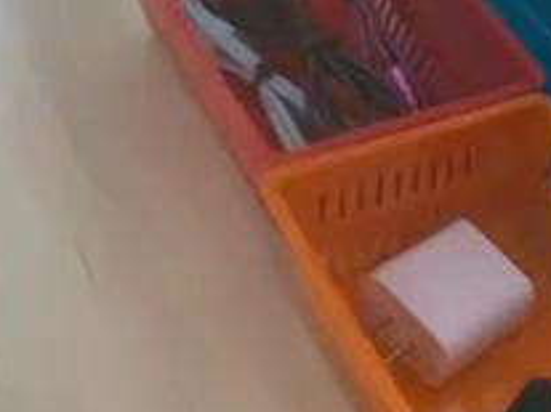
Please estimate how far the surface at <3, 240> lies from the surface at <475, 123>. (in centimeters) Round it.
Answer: 16 cm
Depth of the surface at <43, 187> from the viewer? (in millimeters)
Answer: 340 mm
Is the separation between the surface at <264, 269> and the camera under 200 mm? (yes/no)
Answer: no
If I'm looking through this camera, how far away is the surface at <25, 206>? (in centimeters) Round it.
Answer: 33 cm
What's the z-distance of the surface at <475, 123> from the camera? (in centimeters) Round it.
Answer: 30 cm
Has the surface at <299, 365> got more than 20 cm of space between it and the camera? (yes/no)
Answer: yes
